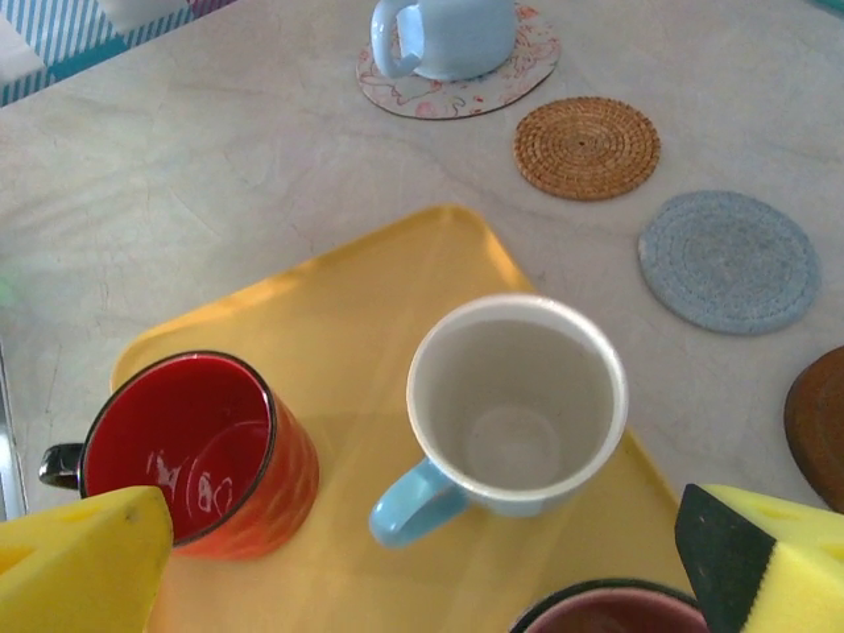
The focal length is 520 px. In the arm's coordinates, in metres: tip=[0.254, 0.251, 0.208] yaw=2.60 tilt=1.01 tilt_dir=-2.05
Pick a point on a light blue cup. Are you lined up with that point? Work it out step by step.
Light blue cup: at (517, 381)
Going straight down, the gripper lands at: (459, 588)
Gap right in the image ≈ 0.035 m
Gap up in the image ≈ 0.092 m
Image right, in the arm's axes = (cos(yaw), sin(yaw)) = (cos(2.60), sin(2.60)) = (-0.857, 0.516)
Image up, in the arm's axes = (-sin(yaw), cos(yaw)) = (-0.516, -0.857)
Move = gap right × image right + gap up × image up = 0.035 × (-0.857, 0.516) + 0.092 × (-0.516, -0.857) = (-0.077, -0.061) m
New position = tip + move = (0.254, 0.251) + (-0.077, -0.061) = (0.177, 0.190) m
Length of the move = √((-0.077)² + (-0.061)²) = 0.098 m
Lined up (within 0.02 m)? 0.098 ≥ 0.02, so no
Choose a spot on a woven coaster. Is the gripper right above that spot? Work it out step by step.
Woven coaster: at (582, 148)
Going straight down, the gripper lands at: (459, 588)
Gap right in the image ≈ 0.106 m
Gap up in the image ≈ 0.291 m
Image right, in the arm's axes = (cos(yaw), sin(yaw)) = (cos(2.60), sin(2.60)) = (-0.857, 0.516)
Image up, in the arm's axes = (-sin(yaw), cos(yaw)) = (-0.516, -0.857)
Move = gap right × image right + gap up × image up = 0.106 × (-0.857, 0.516) + 0.291 × (-0.516, -0.857) = (-0.241, -0.195) m
New position = tip + move = (0.254, 0.251) + (-0.241, -0.195) = (0.013, 0.056) m
Length of the move = √((-0.241)² + (-0.195)²) = 0.310 m
Lined up (within 0.02 m)? 0.310 ≥ 0.02, so no
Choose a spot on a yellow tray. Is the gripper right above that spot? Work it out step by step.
Yellow tray: at (330, 329)
Going straight down, the gripper lands at: (459, 588)
Gap right in the image ≈ -0.078 m
Gap up in the image ≈ 0.154 m
Image right, in the arm's axes = (cos(yaw), sin(yaw)) = (cos(2.60), sin(2.60)) = (-0.857, 0.516)
Image up, in the arm's axes = (-sin(yaw), cos(yaw)) = (-0.516, -0.857)
Move = gap right × image right + gap up × image up = -0.078 × (-0.857, 0.516) + 0.154 × (-0.516, -0.857) = (-0.013, -0.172) m
New position = tip + move = (0.254, 0.251) + (-0.013, -0.172) = (0.241, 0.079) m
Length of the move = √((-0.013)² + (-0.172)²) = 0.172 m
Lined up (within 0.02 m)? 0.172 ≥ 0.02, so no
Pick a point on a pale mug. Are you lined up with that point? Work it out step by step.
Pale mug: at (452, 40)
Going straight down, the gripper lands at: (459, 588)
Gap right in the image ≈ 0.015 m
Gap up in the image ≈ 0.388 m
Image right, in the arm's axes = (cos(yaw), sin(yaw)) = (cos(2.60), sin(2.60)) = (-0.857, 0.516)
Image up, in the arm's axes = (-sin(yaw), cos(yaw)) = (-0.516, -0.857)
Move = gap right × image right + gap up × image up = 0.015 × (-0.857, 0.516) + 0.388 × (-0.516, -0.857) = (-0.213, -0.325) m
New position = tip + move = (0.254, 0.251) + (-0.213, -0.325) = (0.041, -0.074) m
Length of the move = √((-0.213)² + (-0.325)²) = 0.389 m
Lined up (within 0.02 m)? 0.389 ≥ 0.02, so no
